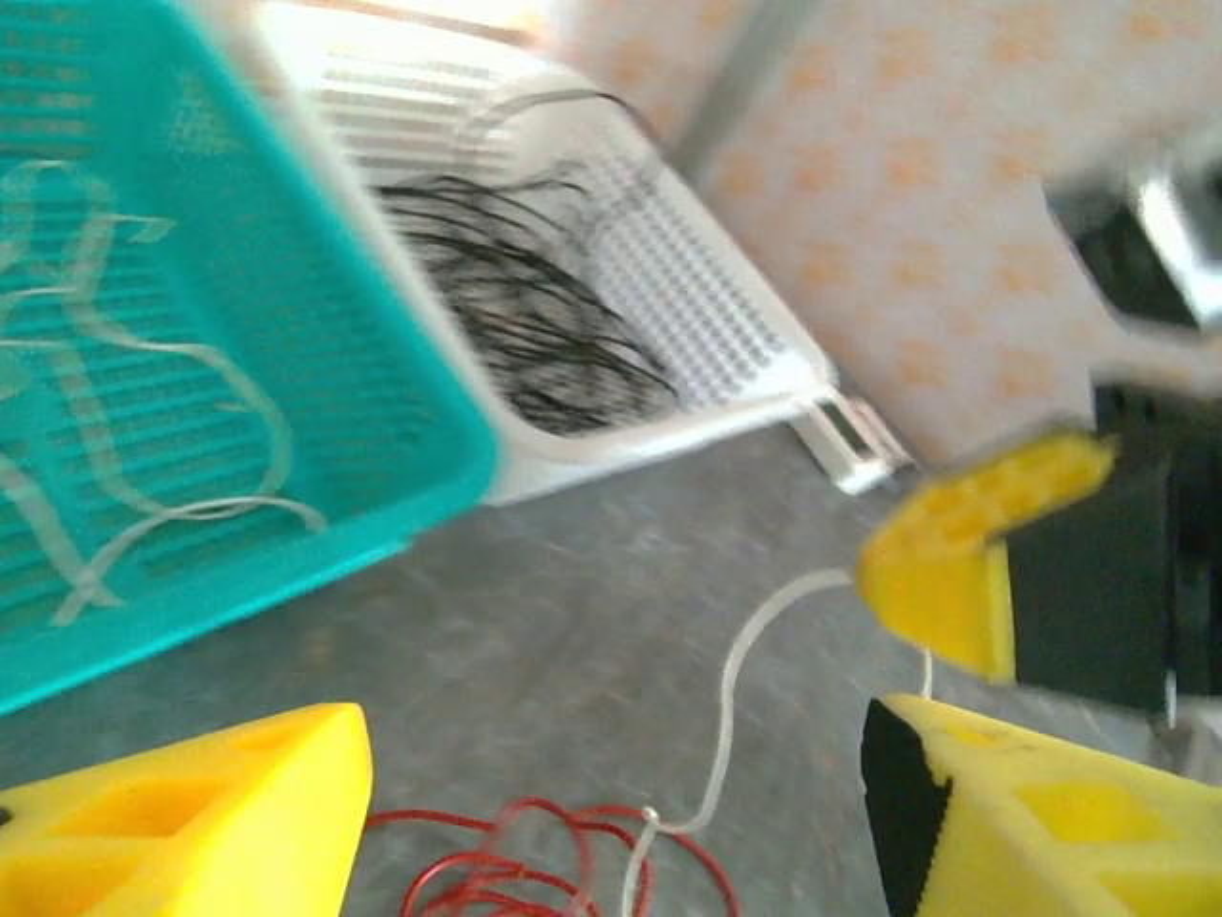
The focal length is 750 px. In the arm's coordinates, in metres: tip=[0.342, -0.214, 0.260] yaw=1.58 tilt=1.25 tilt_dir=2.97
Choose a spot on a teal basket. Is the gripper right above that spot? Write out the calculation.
Teal basket: at (235, 425)
Spot straight below the gripper: below the image
Offset right in the image ≈ -0.087 m
Offset up in the image ≈ 0.228 m
Image right, in the arm's axes = (cos(yaw), sin(yaw)) = (cos(1.58), sin(1.58)) = (-0.009, 1.000)
Image up, in the arm's axes = (-sin(yaw), cos(yaw)) = (-1.000, -0.009)
Move = offset right × image right + offset up × image up = -0.087 × (-0.009, 1.000) + 0.228 × (-1.000, -0.009) = (-0.227, -0.089) m
New position = tip + move = (0.342, -0.214) + (-0.227, -0.089) = (0.115, -0.303) m
Length of the move = √((-0.227)² + (-0.089)²) = 0.244 m
Lined up (within 0.02 m)? 0.244 ≥ 0.02, so no
